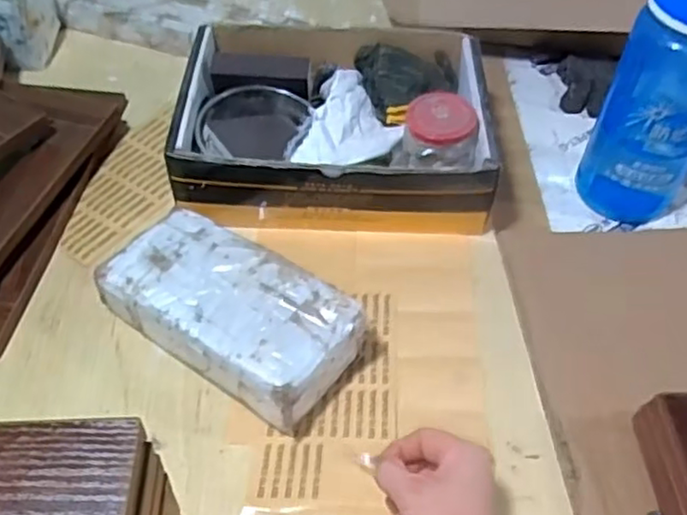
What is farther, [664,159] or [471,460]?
[664,159]

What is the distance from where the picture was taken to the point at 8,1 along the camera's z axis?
76.8 centimetres

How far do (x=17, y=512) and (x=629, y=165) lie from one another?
1.992ft

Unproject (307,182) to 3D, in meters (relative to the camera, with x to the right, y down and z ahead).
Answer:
(-0.032, -0.068, 0.622)

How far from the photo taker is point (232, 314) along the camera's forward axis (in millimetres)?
542

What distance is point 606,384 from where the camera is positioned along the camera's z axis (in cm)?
59.9

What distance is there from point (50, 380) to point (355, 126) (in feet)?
1.18

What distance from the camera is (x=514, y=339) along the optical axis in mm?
599

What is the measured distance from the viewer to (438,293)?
0.63m

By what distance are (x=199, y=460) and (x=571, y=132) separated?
571 millimetres

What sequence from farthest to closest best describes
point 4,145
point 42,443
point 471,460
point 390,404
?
point 4,145 → point 390,404 → point 471,460 → point 42,443

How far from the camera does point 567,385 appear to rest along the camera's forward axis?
595 mm

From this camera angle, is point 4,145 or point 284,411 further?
point 4,145

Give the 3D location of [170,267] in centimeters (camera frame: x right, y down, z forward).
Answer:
(-14.3, 0.8, 57.4)

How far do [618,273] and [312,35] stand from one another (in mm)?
411

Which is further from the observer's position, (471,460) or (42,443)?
(471,460)

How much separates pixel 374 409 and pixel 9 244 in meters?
0.35

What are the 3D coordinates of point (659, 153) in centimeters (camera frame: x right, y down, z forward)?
(30.4, -10.0, 65.2)

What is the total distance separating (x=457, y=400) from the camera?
55.5cm

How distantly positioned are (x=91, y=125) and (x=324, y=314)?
352mm

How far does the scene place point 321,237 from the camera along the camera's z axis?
2.245 ft

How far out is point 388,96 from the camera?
0.72 m

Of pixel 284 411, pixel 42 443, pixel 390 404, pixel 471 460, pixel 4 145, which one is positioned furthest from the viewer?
pixel 4 145
